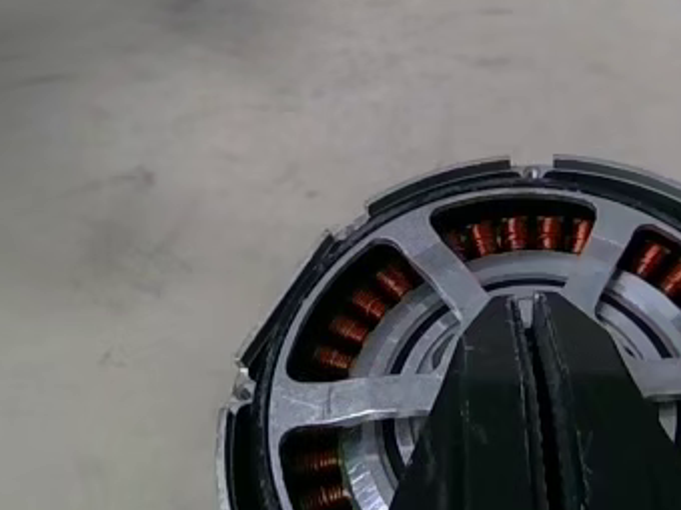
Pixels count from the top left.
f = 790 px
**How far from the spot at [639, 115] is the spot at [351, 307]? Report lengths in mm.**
It comes to 128 mm.

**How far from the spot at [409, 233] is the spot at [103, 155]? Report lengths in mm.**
It comes to 152 mm.

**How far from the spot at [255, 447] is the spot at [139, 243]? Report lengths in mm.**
It comes to 122 mm.

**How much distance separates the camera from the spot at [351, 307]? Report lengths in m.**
The camera is 0.119 m from the spot at [351, 307].

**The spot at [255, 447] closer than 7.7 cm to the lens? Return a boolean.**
False

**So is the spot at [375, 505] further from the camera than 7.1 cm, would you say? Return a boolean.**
True

